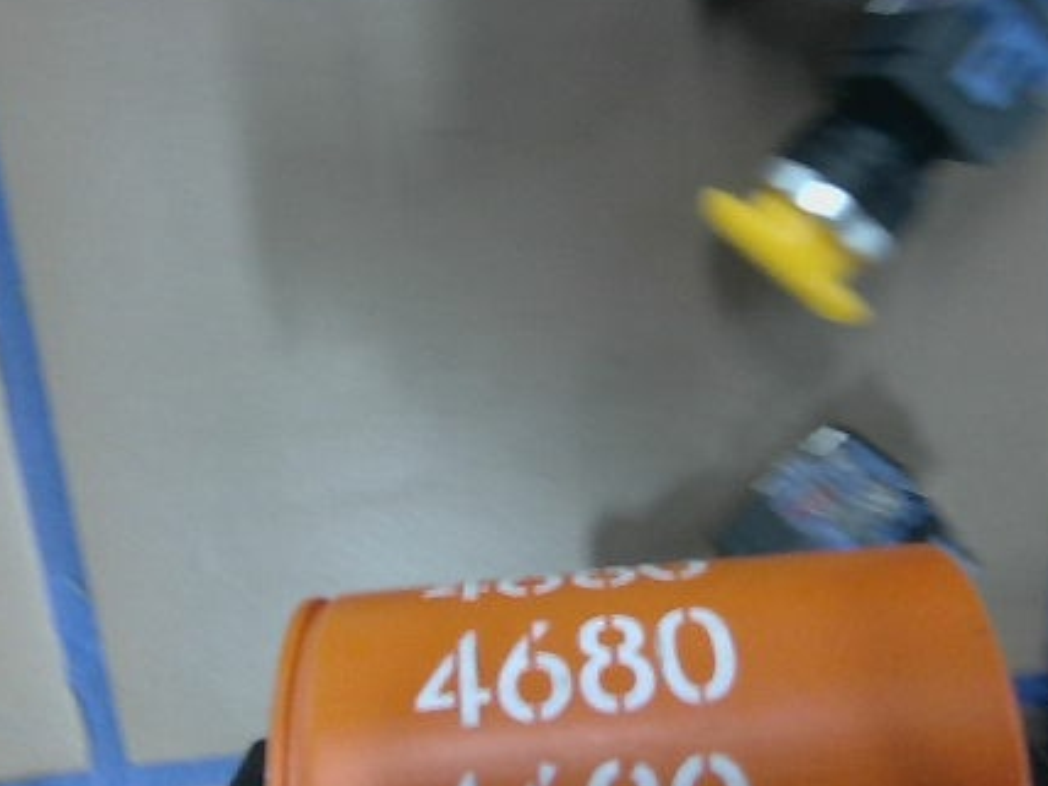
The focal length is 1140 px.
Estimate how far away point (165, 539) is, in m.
0.265
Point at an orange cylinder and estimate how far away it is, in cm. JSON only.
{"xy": [723, 748], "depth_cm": 11.3}
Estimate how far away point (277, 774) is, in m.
0.115
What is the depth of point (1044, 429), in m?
0.268
